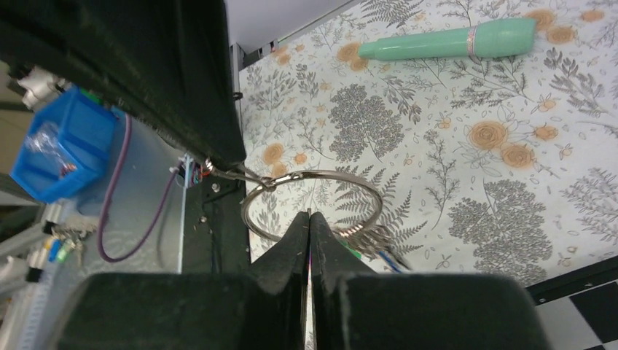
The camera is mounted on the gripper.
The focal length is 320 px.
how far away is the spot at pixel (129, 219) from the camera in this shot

It's 59.6 centimeters away.

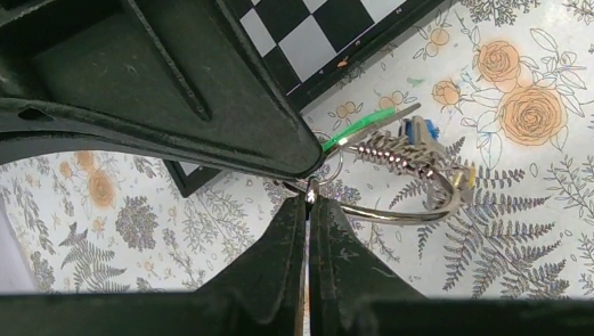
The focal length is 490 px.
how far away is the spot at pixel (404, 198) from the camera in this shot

It's 36.3 centimeters away.

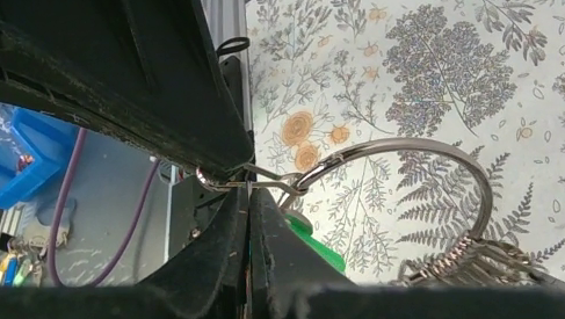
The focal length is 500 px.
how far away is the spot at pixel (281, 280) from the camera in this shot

It's 7.9 centimeters away.

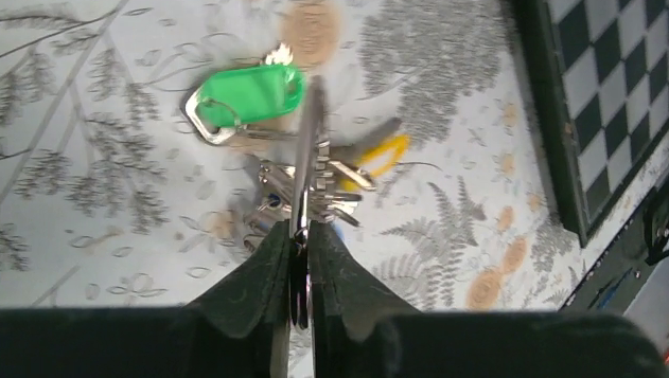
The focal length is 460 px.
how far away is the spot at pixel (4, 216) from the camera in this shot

It's 14.4 centimeters away.

